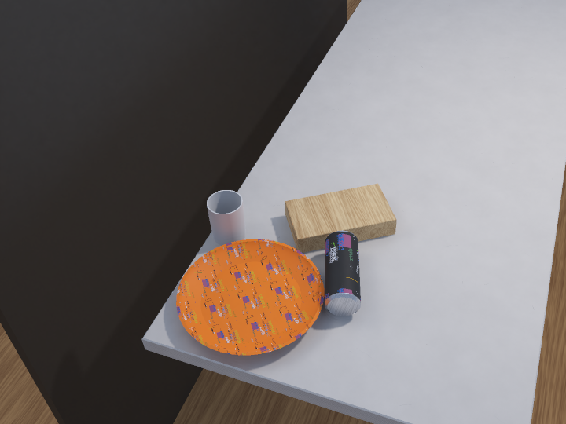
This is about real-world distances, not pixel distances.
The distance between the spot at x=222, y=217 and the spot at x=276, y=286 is 14.0 cm.
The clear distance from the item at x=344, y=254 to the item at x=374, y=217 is 0.8 cm.
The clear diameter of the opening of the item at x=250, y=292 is 21.4 cm.
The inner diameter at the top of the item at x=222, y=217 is 5.4 cm.
